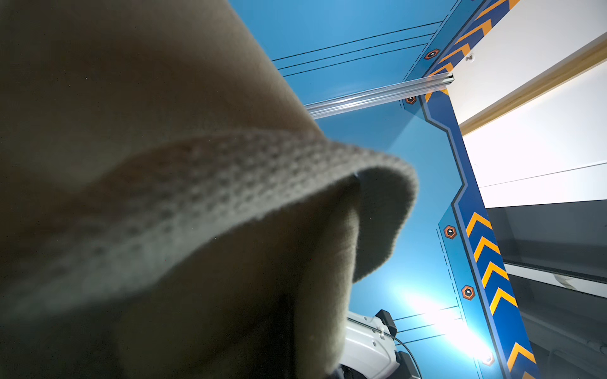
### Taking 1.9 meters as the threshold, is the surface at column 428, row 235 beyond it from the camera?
no

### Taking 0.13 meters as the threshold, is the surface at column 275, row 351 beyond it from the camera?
no

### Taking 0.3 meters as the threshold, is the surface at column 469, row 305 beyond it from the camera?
yes

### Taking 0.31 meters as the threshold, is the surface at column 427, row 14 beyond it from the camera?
yes

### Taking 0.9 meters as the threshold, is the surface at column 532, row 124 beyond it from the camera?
yes

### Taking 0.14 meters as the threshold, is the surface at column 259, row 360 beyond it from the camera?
no

